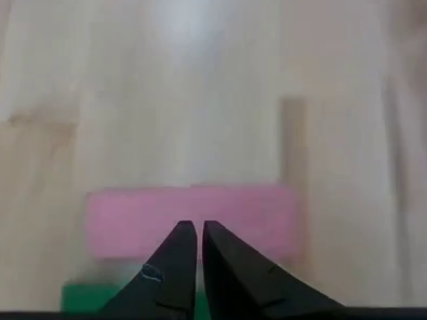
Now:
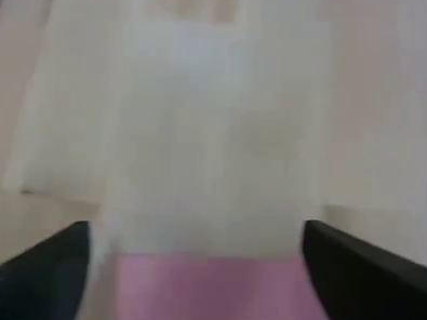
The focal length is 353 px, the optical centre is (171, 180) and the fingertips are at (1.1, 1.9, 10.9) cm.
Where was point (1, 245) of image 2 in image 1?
out of view
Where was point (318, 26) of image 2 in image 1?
out of view
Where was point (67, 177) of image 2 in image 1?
[47, 104]
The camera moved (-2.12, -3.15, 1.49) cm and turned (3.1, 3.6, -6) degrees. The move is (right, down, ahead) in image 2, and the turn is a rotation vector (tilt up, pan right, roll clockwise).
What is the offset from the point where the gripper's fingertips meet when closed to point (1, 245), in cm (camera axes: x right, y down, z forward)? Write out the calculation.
Same point in image 1: out of view, so can't triangulate
Depth by eye ~ 13.9 cm
Right of the camera = (x - centre x) * depth / focal length = (1 - 171) * 13.9 / 353 = -6.7 cm
Down from the camera = (y - centre y) * depth / focal length = (245 - 180) * 13.9 / 353 = 2.6 cm
Offset = (right, down, depth) - fingertips = (-6.7, 2.6, 13.9) - (1.1, 1.9, 10.9) = (-7.8, 0.7, 3.0) cm
If I closed now, would that point be between the fingertips? no
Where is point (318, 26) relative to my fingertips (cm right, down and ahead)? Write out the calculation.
Same point in image 1: out of view, so can't triangulate
Depth by eye ~ 16.4 cm
Right of the camera = (x - centre x) * depth / focal length = (318 - 171) * 16.4 / 353 = 6.8 cm
Down from the camera = (y - centre y) * depth / focal length = (26 - 180) * 16.4 / 353 = -7.2 cm
Offset = (right, down, depth) - fingertips = (6.8, -7.2, 16.4) - (1.1, 1.9, 10.9) = (5.7, -9.1, 5.5) cm
If I closed now, would that point be between the fingertips? no
